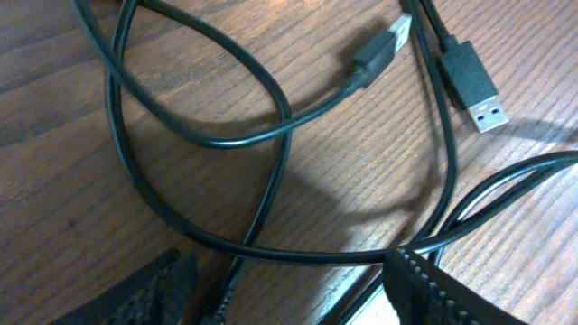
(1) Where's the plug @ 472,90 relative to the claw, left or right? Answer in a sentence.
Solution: Relative to the end effector, the plug @ 472,90 falls on the right.
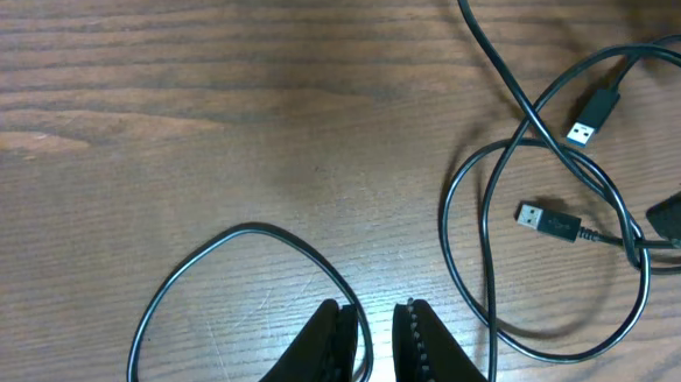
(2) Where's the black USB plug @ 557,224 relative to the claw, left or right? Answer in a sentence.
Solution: Relative to the end effector, the black USB plug @ 557,224 falls on the right.
